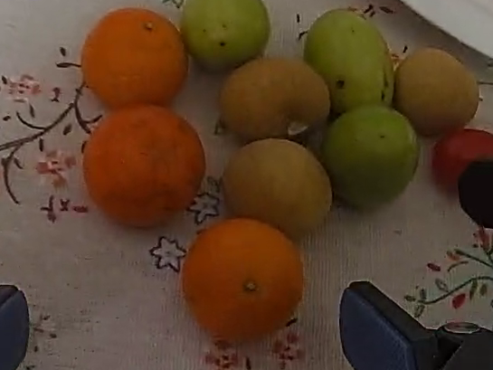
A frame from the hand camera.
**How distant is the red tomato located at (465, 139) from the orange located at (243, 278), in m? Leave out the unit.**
0.09

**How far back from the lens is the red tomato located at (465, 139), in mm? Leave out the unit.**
193

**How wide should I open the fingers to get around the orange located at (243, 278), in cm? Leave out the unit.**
3

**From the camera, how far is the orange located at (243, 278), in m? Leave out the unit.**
0.16

